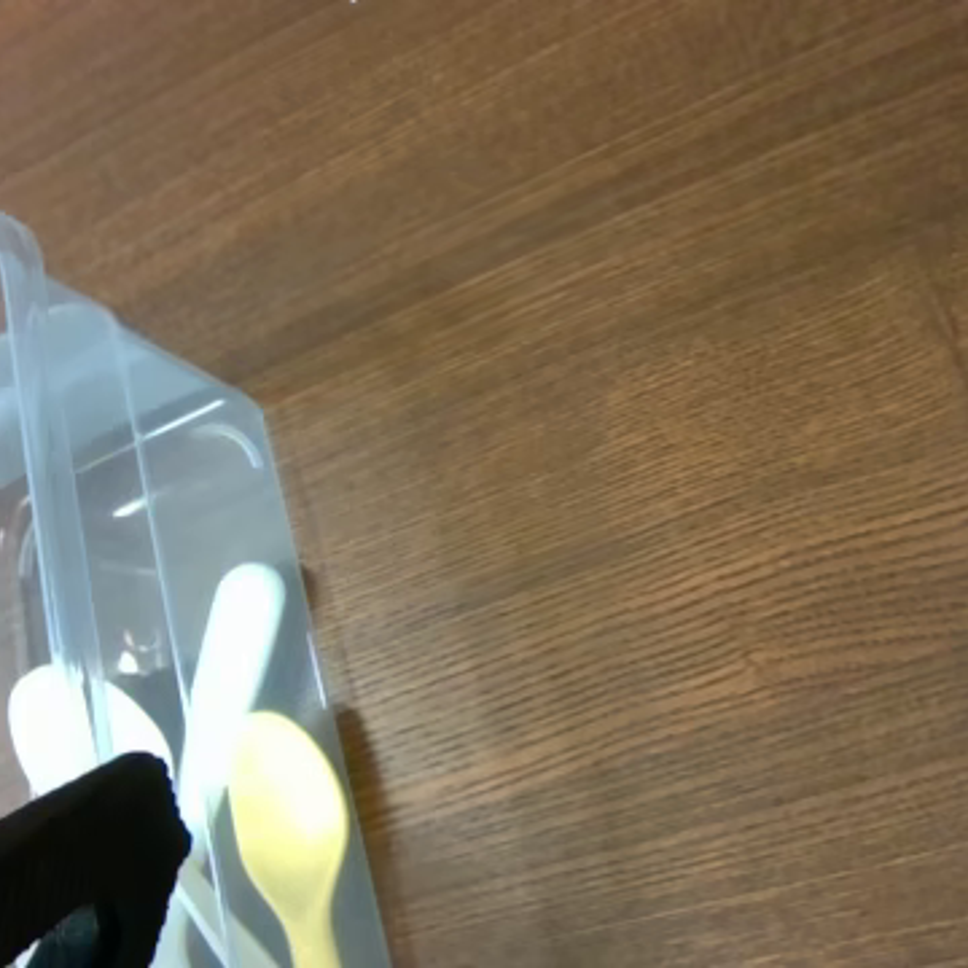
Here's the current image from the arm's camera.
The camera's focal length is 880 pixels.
[request] How far does the pale yellow utensil at pixel (x=289, y=794) sit from the gripper fingertips? I need it in cm.
[reply] 17.1 centimetres
